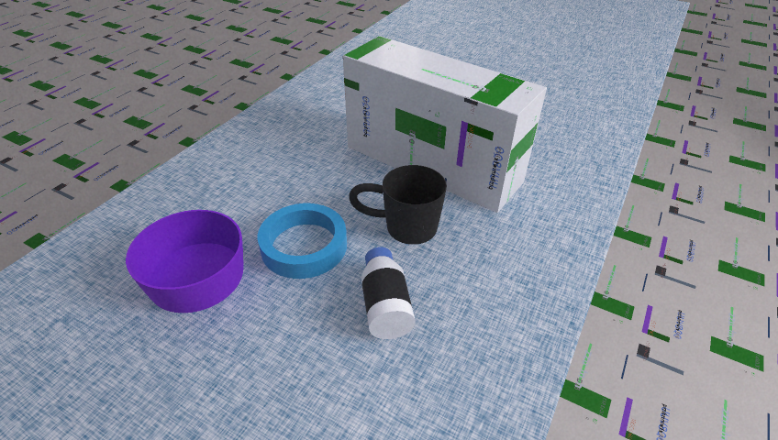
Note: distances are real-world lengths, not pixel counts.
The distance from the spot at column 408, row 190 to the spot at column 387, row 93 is 5.1 inches.
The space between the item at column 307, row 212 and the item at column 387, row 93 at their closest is 5.5 inches.
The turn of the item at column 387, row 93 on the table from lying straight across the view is 36°.
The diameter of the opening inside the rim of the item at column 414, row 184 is 2.8 inches.
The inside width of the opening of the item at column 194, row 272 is 4.4 inches.
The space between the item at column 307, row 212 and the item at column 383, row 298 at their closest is 1.3 inches.
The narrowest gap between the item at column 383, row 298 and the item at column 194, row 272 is 5.1 inches.
